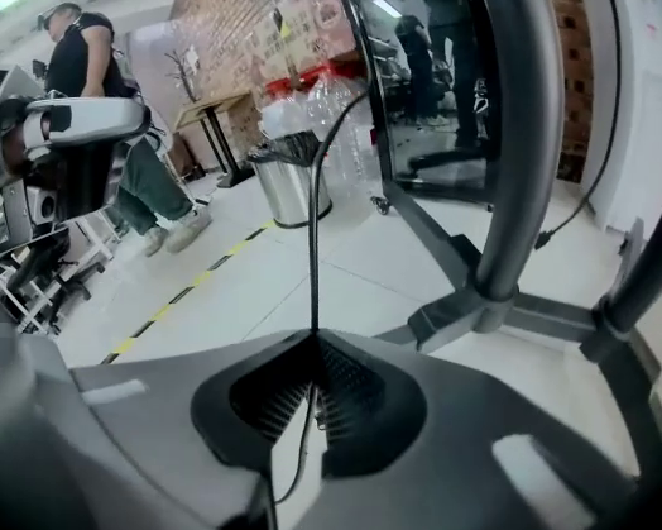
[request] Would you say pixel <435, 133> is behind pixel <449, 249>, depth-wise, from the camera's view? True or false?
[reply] True
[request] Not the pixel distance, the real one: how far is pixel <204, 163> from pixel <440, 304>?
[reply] 3.69 meters
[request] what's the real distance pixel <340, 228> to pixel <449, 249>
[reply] 0.36 meters
